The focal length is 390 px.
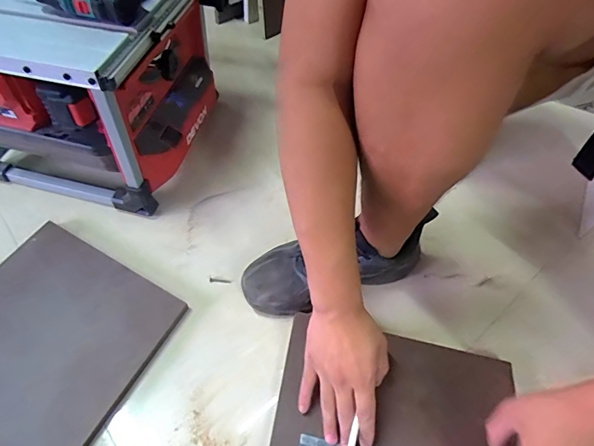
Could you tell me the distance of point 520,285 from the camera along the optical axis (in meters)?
0.68

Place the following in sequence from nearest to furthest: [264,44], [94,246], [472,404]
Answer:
[472,404] → [94,246] → [264,44]

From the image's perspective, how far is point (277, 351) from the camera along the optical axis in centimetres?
58.3

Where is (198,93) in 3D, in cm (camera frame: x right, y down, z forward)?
(-19.3, -25.2, 73.8)

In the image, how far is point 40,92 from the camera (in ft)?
1.59

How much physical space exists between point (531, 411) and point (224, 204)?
517 millimetres

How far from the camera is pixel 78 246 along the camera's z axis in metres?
0.63

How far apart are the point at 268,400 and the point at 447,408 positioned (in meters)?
0.23

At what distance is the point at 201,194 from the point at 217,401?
355 millimetres

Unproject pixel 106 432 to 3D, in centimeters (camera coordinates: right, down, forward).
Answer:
(-24.4, 26.6, 49.3)

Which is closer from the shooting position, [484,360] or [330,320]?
[330,320]

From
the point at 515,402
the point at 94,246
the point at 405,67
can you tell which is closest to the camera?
the point at 405,67

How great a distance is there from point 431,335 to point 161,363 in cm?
39.3

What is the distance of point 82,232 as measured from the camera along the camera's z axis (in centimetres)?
65.7

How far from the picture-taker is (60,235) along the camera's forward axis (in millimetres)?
636

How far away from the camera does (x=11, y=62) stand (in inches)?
17.89

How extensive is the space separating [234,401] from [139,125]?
442 millimetres

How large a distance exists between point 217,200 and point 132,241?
16.8cm

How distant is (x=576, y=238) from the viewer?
2.465 ft

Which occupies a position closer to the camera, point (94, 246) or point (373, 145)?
point (373, 145)

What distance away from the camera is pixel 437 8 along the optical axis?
0.23 meters

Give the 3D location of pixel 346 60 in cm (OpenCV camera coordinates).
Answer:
(3.9, -13.3, 32.1)

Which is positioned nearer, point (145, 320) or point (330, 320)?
point (330, 320)
